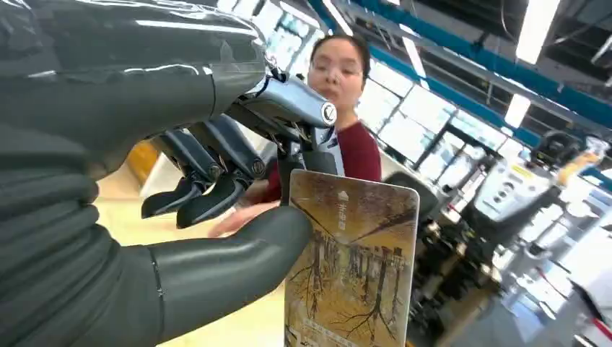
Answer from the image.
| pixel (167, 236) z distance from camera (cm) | 49.3 |
